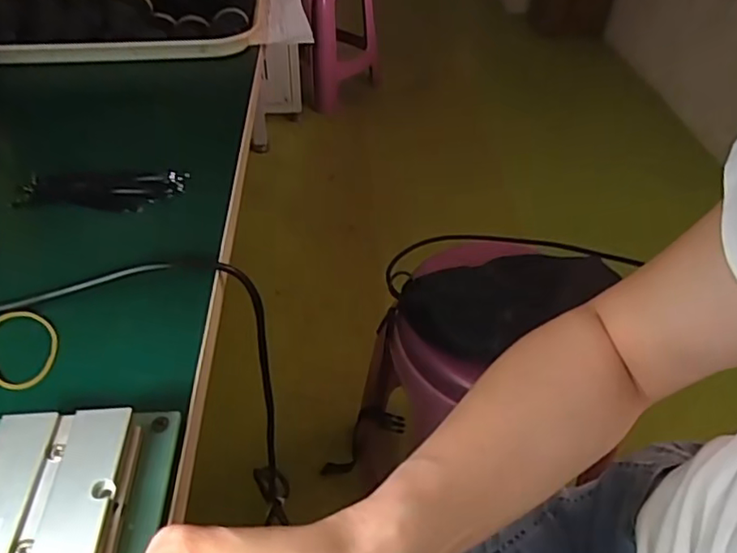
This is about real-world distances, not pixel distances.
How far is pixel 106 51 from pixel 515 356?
0.50 metres

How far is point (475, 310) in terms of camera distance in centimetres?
67.5

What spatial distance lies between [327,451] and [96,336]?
0.82 meters

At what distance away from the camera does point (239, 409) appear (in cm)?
103.9

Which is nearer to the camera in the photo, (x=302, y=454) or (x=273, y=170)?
(x=302, y=454)

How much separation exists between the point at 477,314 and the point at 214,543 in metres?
0.50

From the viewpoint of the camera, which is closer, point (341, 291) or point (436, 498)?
point (436, 498)

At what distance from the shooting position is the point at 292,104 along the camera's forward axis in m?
1.94

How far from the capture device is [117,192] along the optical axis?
422 millimetres

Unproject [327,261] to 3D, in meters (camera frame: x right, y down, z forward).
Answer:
(-0.097, -0.036, 1.425)

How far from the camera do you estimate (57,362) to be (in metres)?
0.32

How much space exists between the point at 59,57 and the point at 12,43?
0.04 metres

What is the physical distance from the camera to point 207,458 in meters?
1.02

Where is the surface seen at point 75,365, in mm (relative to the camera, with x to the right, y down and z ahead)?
(-156, 47, 319)

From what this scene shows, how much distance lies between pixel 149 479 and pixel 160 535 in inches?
1.92

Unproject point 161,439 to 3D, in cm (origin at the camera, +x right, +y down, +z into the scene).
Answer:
(-9.5, 7.5, 27.4)

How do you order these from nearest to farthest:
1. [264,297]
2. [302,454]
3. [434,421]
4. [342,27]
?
[434,421], [302,454], [264,297], [342,27]

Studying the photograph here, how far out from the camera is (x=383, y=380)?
0.93m

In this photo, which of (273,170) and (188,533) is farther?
(273,170)

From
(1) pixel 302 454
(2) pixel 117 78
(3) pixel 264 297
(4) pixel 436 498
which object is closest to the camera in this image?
(4) pixel 436 498

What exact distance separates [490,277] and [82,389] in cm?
49.2

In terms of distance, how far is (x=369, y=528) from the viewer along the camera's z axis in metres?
0.22

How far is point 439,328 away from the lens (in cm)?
68.3
